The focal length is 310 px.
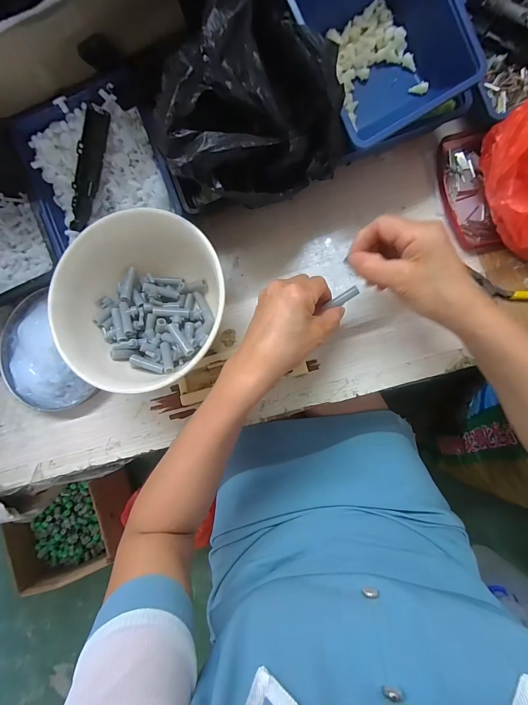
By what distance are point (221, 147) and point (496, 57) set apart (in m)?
0.29

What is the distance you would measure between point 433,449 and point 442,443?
0.08 m

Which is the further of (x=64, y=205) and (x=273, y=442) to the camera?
(x=273, y=442)

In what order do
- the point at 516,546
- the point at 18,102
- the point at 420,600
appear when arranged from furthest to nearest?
the point at 516,546
the point at 18,102
the point at 420,600

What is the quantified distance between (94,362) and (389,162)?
37.9cm

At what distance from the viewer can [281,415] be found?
34.2 centimetres

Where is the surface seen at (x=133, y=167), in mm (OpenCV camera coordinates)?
(-140, -199, 338)

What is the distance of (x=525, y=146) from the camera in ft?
0.80

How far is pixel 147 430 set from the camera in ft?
1.18

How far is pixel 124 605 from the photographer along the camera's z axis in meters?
0.23

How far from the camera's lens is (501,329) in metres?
0.23

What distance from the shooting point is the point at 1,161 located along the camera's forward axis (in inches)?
14.11

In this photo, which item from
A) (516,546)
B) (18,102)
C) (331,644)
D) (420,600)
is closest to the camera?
(331,644)

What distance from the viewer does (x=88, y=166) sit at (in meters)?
0.33

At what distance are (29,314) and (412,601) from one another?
0.47 metres

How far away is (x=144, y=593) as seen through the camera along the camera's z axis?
238 millimetres

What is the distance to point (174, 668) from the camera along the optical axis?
0.636 feet

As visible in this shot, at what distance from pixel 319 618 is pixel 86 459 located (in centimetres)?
29.1

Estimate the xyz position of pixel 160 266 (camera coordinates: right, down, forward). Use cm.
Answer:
(-11.3, -9.4, 34.4)

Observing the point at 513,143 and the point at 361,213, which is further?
the point at 361,213

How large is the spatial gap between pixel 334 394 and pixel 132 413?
231 mm

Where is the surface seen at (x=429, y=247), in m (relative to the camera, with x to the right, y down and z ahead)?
(0.119, -0.075, 0.225)
